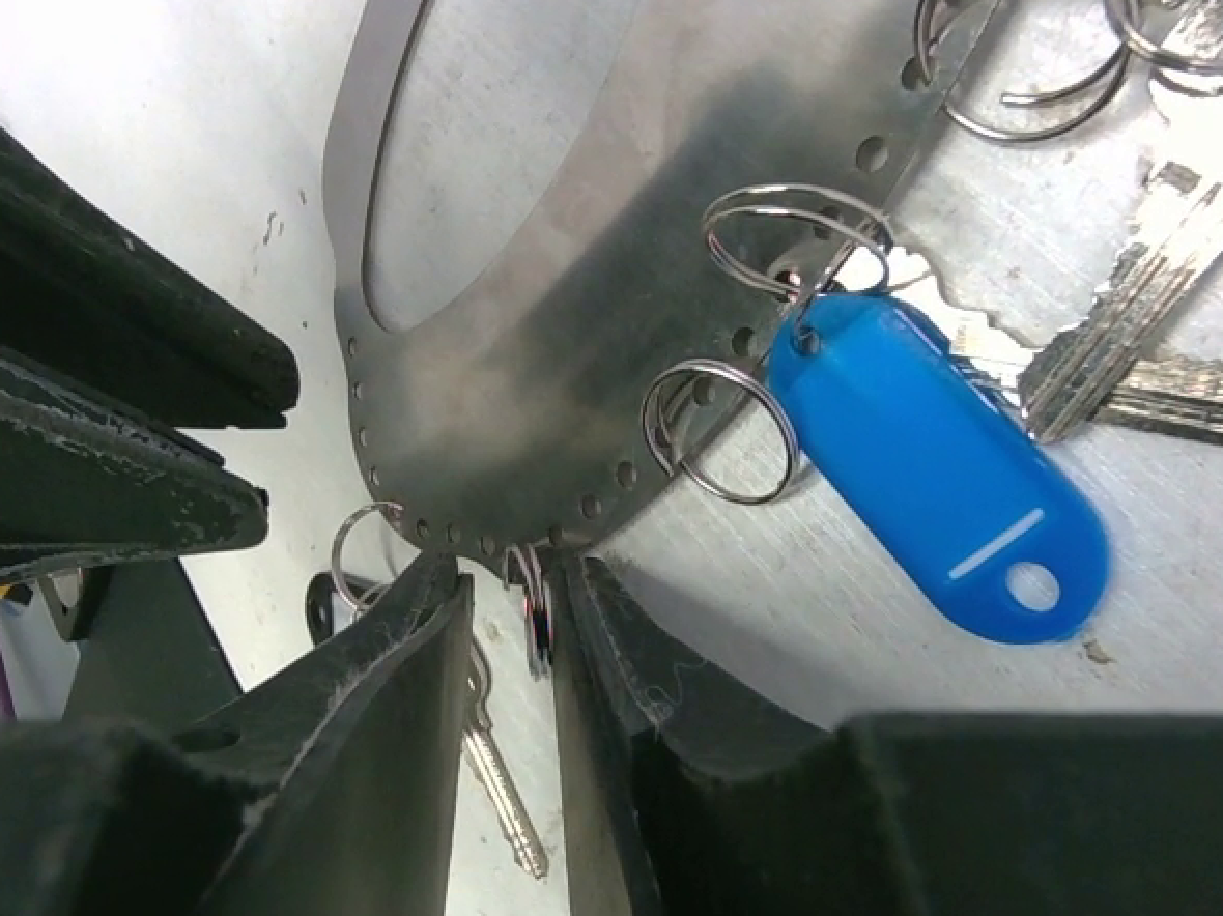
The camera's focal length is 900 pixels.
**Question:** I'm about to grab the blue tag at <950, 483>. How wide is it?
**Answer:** 2.0 cm.

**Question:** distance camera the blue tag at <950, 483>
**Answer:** 10.5 cm.

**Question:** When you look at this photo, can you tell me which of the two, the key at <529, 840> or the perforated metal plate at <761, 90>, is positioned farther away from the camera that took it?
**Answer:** The key.

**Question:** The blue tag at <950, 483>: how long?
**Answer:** 4.8 cm.

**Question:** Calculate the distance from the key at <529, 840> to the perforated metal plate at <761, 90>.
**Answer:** 13.4 cm.

